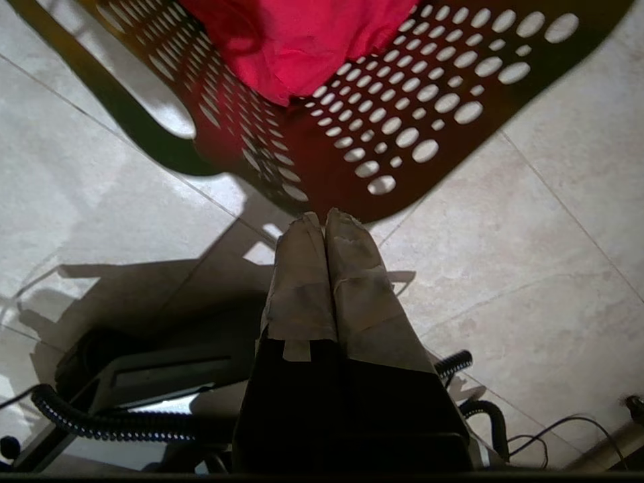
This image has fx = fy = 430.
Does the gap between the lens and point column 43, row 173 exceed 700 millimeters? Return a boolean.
false
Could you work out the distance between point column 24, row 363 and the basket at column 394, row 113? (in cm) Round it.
62 centimeters
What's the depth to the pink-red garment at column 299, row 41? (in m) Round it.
0.42 meters
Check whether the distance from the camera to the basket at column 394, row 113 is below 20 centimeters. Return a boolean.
false
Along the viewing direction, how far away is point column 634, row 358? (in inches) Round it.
38 inches
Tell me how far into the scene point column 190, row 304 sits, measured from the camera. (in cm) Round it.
63 centimeters
